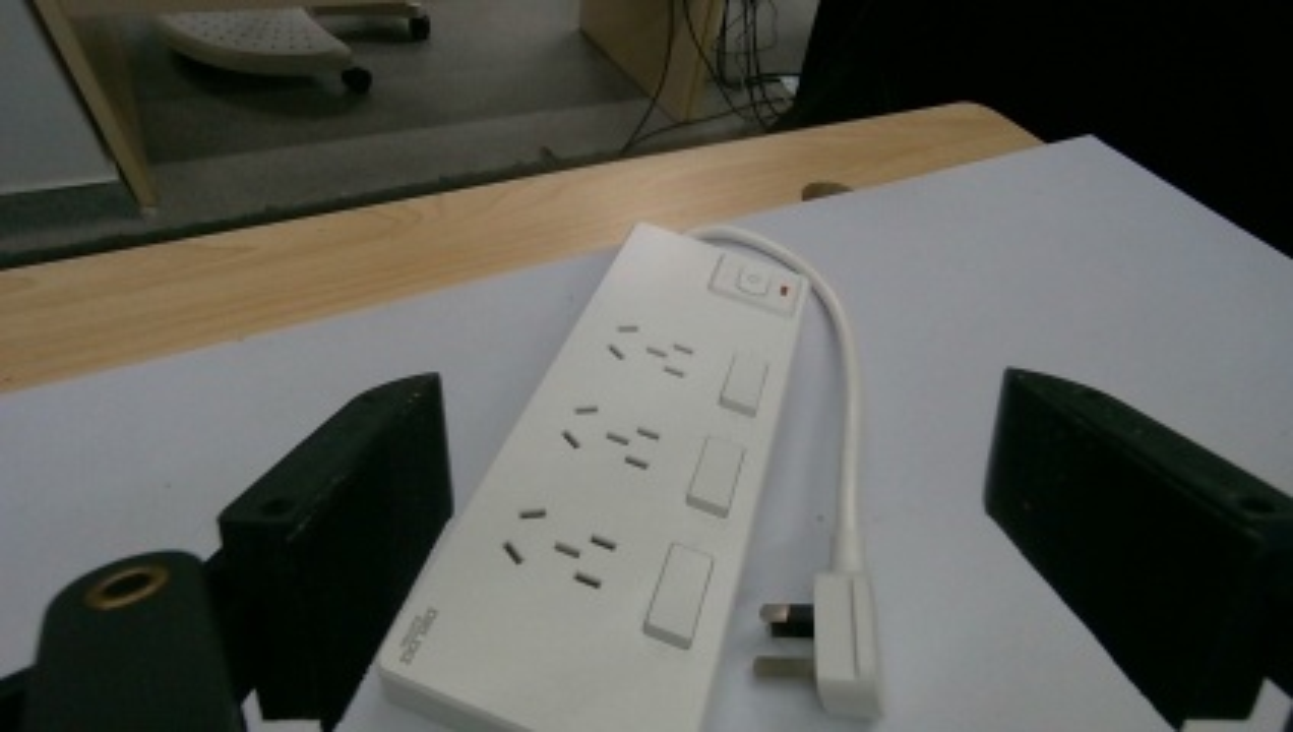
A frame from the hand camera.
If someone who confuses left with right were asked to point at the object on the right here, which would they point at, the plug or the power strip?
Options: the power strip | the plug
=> the power strip
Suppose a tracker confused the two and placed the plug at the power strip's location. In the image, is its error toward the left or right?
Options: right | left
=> left
